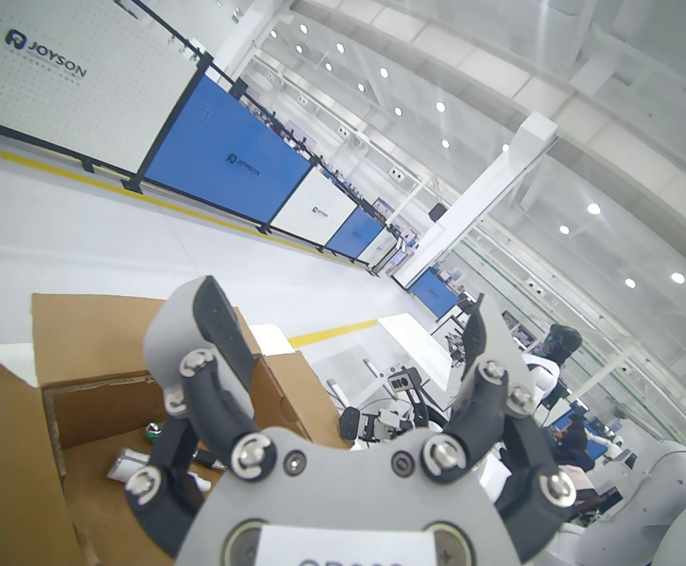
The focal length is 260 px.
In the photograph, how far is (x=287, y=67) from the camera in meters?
7.724

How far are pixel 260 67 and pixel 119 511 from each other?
10521 millimetres

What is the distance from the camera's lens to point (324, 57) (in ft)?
24.802

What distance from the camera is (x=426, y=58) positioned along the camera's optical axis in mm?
6188

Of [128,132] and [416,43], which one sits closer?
[128,132]

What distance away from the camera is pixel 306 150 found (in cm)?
292.7

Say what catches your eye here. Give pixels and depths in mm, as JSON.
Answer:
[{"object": "tube", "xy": [126, 466], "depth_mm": 316}]

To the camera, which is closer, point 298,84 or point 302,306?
point 302,306

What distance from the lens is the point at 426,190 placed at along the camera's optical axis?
7930mm

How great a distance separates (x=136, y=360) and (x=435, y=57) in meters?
8.051

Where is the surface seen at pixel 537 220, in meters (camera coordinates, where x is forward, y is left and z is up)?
(7.384, -5.559, 1.871)

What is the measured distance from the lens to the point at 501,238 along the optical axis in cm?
780.0

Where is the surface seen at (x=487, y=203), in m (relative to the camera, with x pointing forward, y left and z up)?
(6.254, -3.429, 1.976)

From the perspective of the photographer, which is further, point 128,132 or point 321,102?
point 321,102

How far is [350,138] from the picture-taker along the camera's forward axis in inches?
321.72

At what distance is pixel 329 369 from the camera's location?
2092 millimetres

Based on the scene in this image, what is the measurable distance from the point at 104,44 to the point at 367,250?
5135mm

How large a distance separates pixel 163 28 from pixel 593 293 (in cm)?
958.4
